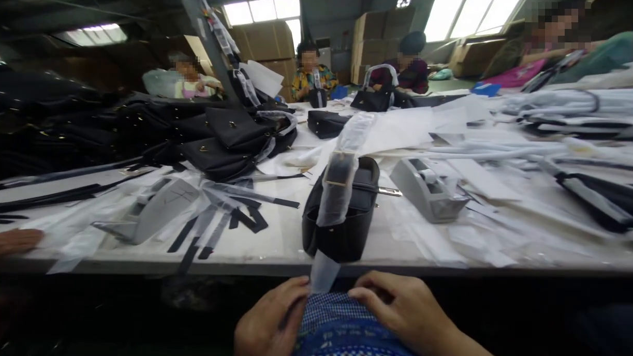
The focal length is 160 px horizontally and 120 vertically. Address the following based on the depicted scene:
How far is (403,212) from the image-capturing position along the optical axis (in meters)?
0.406

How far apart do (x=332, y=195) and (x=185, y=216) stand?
0.475 metres

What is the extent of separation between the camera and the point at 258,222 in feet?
1.354

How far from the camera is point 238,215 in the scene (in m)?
0.433

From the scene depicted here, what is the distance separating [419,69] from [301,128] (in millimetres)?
1306

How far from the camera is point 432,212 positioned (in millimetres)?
376

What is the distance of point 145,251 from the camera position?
36.8cm

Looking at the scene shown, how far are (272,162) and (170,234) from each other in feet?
1.305

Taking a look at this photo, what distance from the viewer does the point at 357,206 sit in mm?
274

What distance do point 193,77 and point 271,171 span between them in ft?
5.230

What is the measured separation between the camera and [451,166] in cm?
54.0

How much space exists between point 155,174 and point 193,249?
0.481m

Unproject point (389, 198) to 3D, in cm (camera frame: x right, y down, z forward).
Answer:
(20.0, 7.4, 45.1)

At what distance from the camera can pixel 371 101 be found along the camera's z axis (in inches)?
41.77

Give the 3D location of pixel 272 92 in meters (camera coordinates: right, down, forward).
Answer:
(-0.205, -0.531, 0.736)

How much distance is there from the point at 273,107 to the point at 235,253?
3.534 ft

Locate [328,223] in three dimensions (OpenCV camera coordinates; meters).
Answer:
(0.016, 0.077, 0.208)

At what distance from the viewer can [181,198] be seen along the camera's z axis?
0.460 metres
